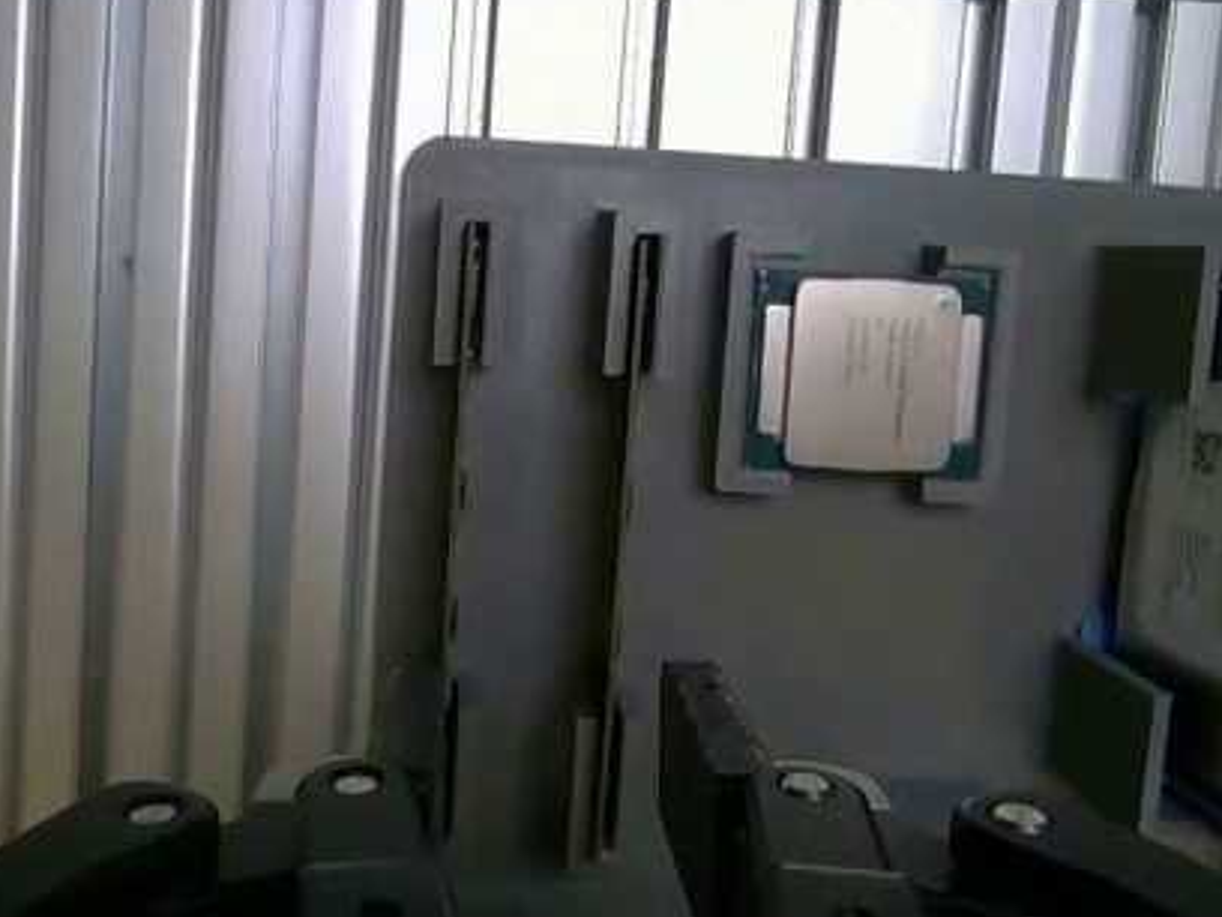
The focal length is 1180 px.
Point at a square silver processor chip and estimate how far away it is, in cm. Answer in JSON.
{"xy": [873, 343], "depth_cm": 25.8}
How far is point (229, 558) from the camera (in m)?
0.28
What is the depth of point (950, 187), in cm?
27.0
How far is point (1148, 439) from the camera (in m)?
0.26
